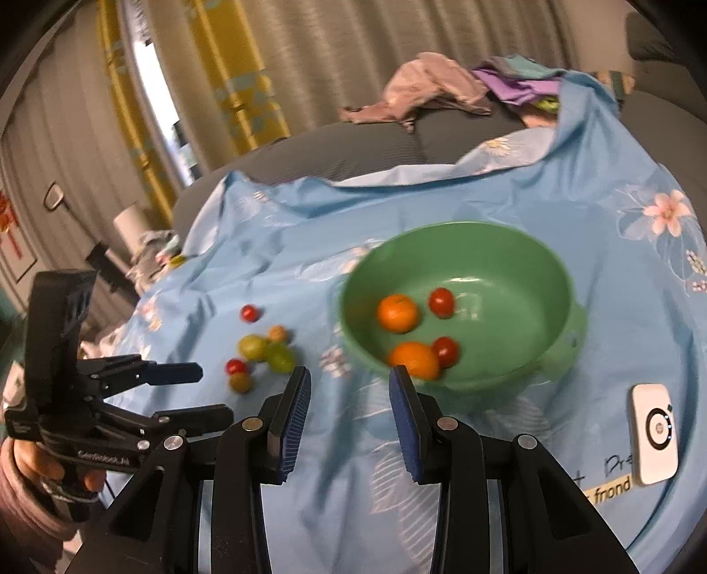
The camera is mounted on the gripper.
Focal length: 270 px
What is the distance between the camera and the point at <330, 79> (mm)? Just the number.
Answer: 772
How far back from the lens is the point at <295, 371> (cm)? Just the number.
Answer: 11.0
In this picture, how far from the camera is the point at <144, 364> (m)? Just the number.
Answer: 0.172
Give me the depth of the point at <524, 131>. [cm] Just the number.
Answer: 39.9
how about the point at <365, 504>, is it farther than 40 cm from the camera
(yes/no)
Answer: no
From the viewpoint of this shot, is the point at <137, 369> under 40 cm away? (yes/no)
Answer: yes
